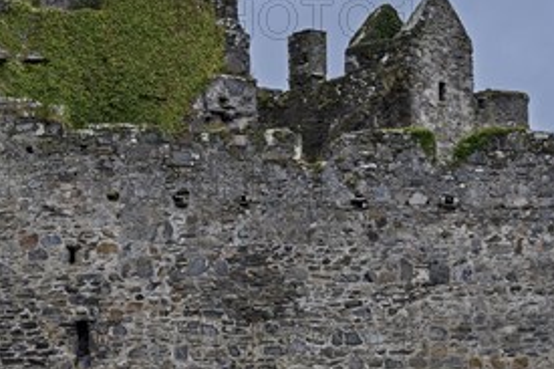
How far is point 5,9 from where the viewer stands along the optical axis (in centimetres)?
4135

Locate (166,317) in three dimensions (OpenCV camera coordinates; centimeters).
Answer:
(-191, 229, 3976)

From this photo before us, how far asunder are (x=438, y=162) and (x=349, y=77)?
6.41 meters

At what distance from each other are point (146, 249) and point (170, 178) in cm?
131

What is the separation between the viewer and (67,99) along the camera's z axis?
41.5 metres

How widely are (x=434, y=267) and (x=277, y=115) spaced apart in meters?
8.17

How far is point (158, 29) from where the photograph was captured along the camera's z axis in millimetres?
42737

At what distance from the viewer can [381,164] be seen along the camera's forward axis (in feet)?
132

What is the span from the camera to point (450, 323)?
3983 cm

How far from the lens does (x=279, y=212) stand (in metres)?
40.2

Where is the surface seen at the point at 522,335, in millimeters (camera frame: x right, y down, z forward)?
(4269, 2625, 39806)

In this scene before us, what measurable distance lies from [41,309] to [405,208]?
6.56 meters

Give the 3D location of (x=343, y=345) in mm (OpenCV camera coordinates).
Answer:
(1149, 2789, 39747)

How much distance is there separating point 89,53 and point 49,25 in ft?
2.93

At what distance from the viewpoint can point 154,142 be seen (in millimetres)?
40247

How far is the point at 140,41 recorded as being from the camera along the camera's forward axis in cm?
4246

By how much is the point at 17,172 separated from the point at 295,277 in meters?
5.17

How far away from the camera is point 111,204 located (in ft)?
131

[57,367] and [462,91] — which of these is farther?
[462,91]
